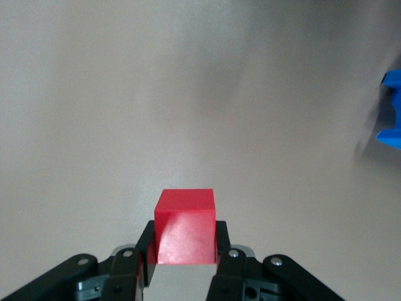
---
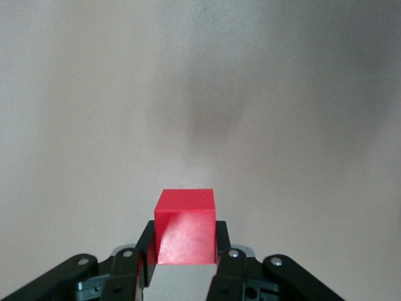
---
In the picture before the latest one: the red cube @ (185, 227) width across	0.035 m
